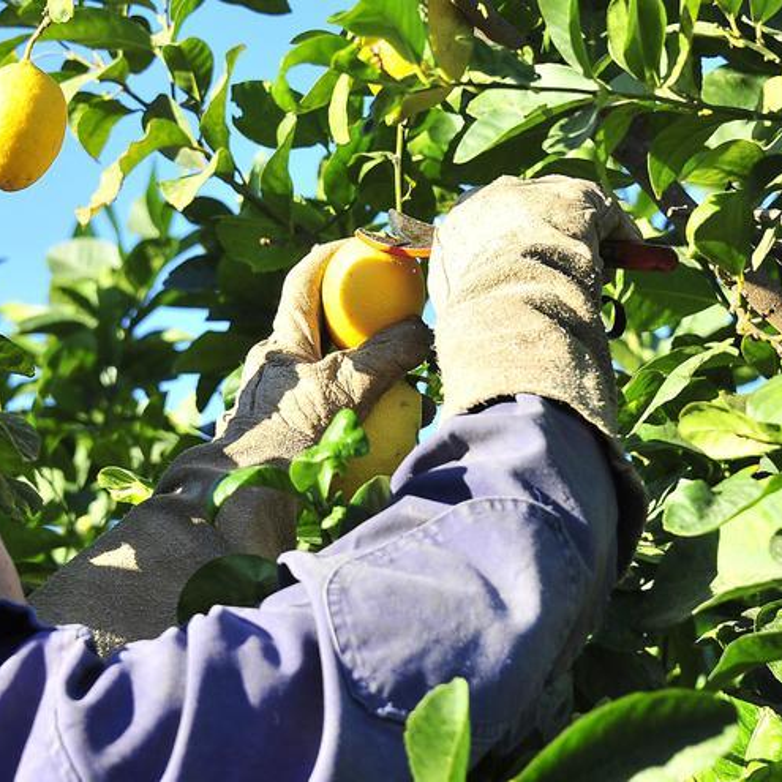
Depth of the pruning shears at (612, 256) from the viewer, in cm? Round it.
It's 151 cm away.

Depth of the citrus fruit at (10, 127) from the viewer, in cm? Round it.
It's 175 cm away.

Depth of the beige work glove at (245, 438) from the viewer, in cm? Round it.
It's 163 cm away.

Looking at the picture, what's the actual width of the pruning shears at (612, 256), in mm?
53 mm or so.

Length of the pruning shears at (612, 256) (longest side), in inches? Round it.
That's around 7 in.

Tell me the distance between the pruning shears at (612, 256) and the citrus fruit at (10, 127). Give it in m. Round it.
The distance is about 0.44 m.

